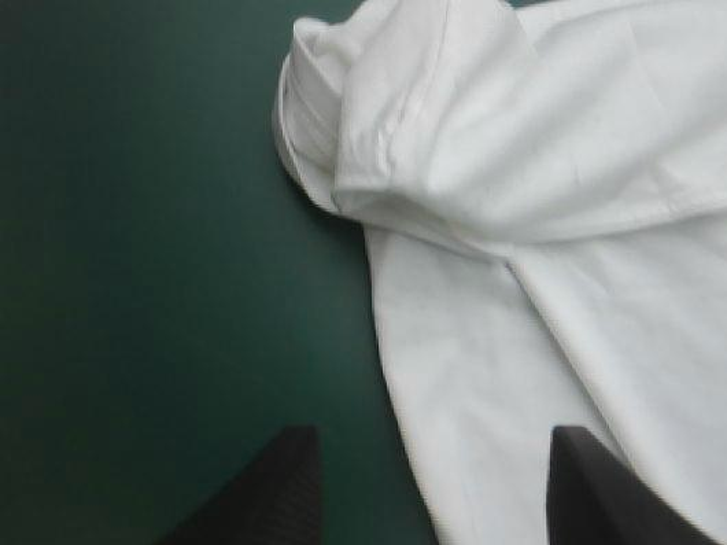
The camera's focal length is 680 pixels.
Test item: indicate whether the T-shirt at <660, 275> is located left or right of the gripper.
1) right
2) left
1)
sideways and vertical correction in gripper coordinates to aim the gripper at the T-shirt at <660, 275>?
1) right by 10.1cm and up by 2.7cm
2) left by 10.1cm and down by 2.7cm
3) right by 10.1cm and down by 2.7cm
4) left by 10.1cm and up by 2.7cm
3)
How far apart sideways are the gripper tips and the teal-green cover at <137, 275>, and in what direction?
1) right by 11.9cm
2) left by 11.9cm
2)
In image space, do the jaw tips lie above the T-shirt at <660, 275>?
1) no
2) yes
1)
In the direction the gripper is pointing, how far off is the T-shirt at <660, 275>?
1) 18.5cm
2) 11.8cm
1)
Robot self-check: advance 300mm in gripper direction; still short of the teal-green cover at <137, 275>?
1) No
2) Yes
1)
